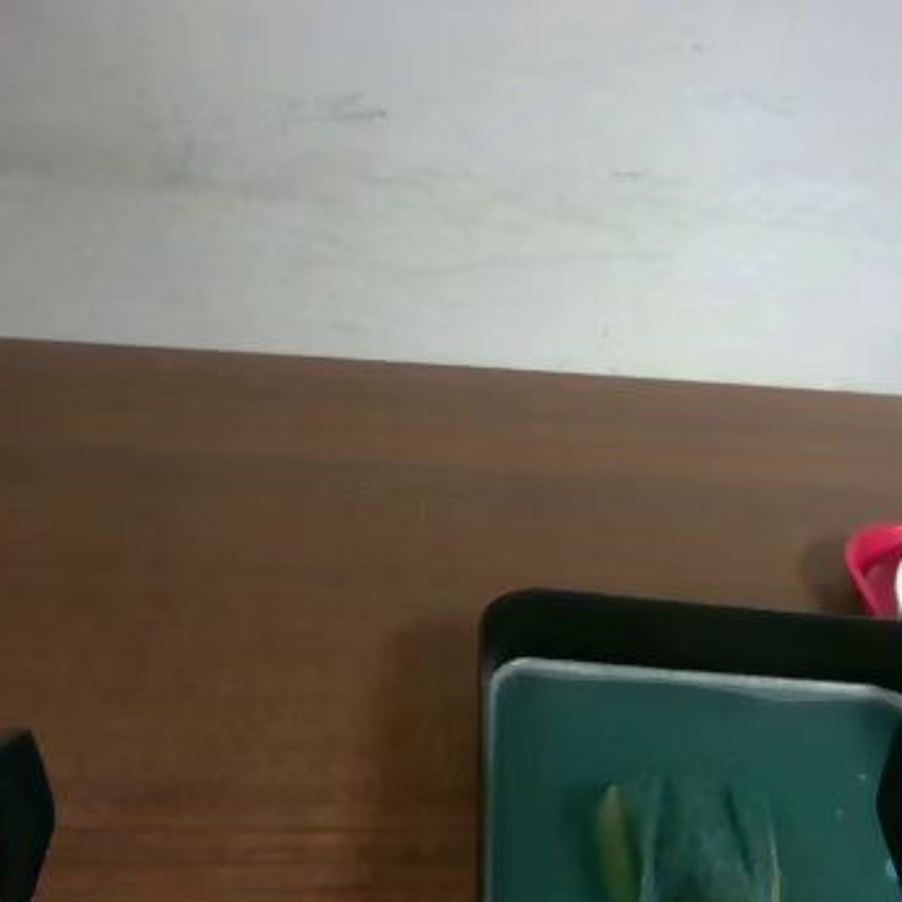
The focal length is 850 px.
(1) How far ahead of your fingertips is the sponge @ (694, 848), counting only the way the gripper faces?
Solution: around 4.8 in
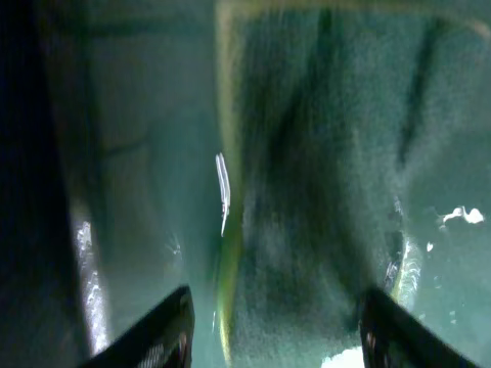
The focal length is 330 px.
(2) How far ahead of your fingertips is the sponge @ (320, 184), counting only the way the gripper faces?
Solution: around 0.5 in
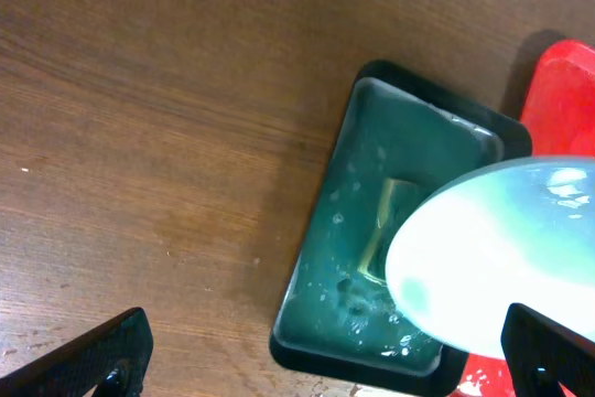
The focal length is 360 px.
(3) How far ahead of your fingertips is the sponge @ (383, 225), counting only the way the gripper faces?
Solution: around 8.8 in
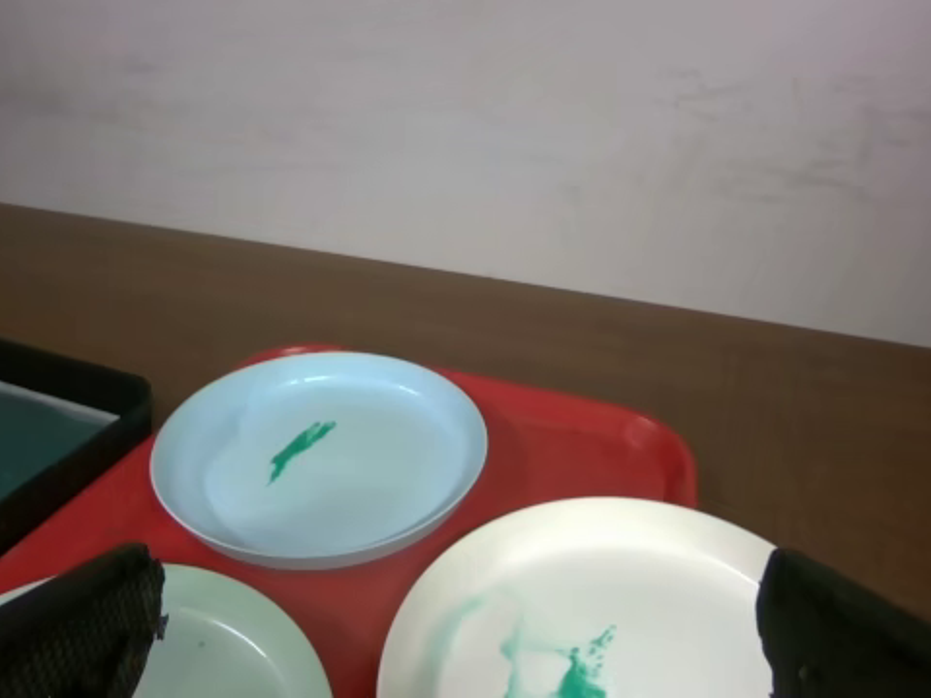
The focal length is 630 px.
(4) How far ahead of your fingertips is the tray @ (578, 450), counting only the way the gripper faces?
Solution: around 10.4 in
